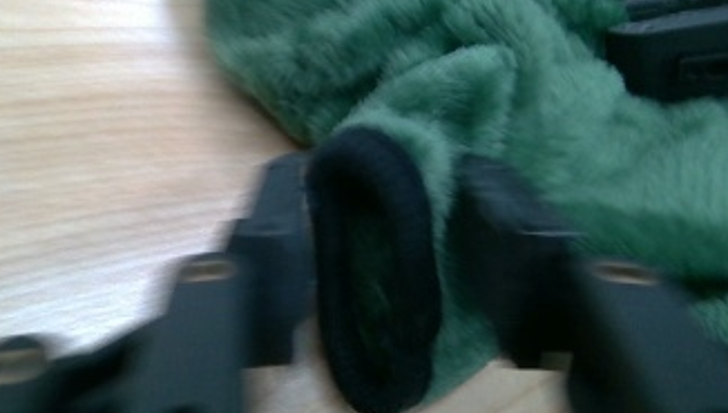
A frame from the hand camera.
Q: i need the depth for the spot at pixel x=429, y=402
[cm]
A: 10.4 cm
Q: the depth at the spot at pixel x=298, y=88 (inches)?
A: 4.2 in
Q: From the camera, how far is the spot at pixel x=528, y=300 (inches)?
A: 2.9 in
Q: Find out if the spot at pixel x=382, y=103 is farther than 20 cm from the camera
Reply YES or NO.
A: NO
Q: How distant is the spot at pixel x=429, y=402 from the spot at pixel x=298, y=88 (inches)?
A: 2.9 in
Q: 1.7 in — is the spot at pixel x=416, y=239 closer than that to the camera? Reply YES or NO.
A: NO
